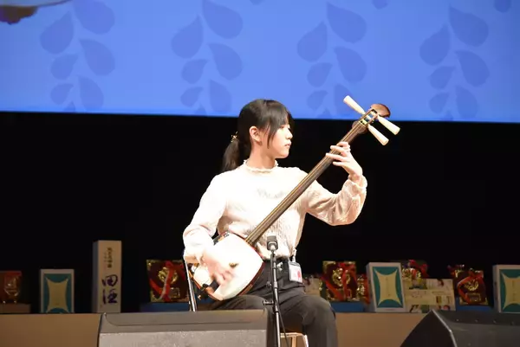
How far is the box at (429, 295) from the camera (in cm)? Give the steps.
Opposite edges: (404, 295), (454, 295)
Physical span ≈ 25.9 cm
Span in the image = 454 - 404 = 50 px
Focal length ≈ 2420 px
Depth = focal length × physical span / span in the image = 2420 × 25.9 / 50 = 1253.6 cm
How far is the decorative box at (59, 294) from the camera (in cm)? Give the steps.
Opposite edges: (56, 269), (56, 313)
Physical span ≈ 22.1 cm
Span in the image = 313 - 269 = 44 px
Depth = focal length × physical span / span in the image = 2420 × 22.1 / 44 = 1215.5 cm
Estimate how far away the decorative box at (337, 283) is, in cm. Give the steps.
Opposite edges: (339, 261), (339, 301)
Physical span ≈ 20.6 cm
Span in the image = 301 - 261 = 40 px
Depth = focal length × physical span / span in the image = 2420 × 20.6 / 40 = 1246.3 cm
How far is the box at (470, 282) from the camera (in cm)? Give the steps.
Opposite edges: (463, 264), (463, 305)
Physical span ≈ 21.2 cm
Span in the image = 305 - 264 = 41 px
Depth = focal length × physical span / span in the image = 2420 × 21.2 / 41 = 1251.3 cm
